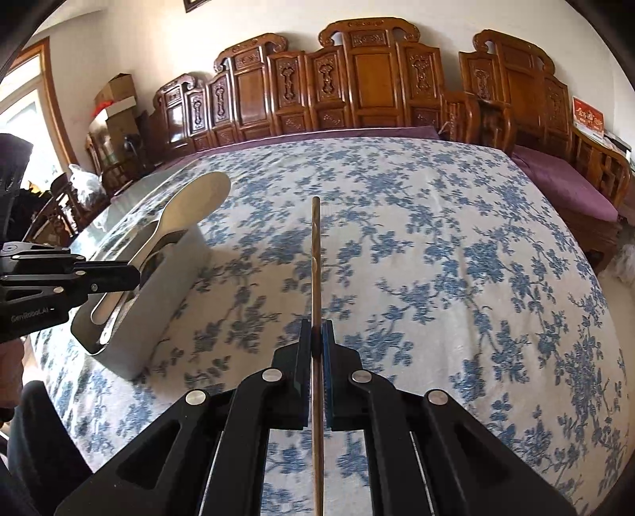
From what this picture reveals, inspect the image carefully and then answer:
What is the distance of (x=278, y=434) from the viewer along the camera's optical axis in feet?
0.46

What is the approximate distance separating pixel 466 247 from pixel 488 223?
0.07 meters

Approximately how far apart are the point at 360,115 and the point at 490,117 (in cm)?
67.2

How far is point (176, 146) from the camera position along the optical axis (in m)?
1.48

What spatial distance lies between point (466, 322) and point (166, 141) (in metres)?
2.13

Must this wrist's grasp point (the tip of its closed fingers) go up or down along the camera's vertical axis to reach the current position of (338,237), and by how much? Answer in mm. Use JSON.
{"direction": "up", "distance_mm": 72}

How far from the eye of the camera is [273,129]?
1.23 metres

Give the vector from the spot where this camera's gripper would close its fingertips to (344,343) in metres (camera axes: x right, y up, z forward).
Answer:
(0.022, -0.024, 0.058)

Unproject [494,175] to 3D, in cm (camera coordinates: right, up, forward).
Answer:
(34.3, 17.9, 35.4)

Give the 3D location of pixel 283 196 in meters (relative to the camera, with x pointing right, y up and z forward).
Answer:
(-0.052, 0.115, 0.380)

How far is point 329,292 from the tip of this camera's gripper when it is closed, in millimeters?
100

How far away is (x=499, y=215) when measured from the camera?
266 mm

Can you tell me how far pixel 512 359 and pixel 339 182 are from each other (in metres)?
0.35

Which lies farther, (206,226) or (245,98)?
(245,98)

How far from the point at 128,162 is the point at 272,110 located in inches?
48.02

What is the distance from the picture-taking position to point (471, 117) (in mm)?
479

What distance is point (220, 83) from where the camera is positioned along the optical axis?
1135mm

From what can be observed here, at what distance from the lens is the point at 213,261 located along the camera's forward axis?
292 mm

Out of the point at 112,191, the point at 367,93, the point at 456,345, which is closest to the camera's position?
the point at 456,345

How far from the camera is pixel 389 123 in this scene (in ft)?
3.35

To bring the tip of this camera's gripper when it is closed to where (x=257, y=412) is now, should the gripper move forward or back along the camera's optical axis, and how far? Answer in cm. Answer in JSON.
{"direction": "back", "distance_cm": 6.8}

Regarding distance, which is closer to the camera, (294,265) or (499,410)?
(499,410)

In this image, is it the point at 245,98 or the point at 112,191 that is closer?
the point at 245,98

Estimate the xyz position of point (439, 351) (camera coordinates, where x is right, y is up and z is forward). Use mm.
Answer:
(96, -64, 165)

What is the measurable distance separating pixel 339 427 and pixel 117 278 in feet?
0.53

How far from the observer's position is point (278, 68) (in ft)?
3.32

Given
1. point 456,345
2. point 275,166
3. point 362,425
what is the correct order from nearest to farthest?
point 362,425, point 456,345, point 275,166
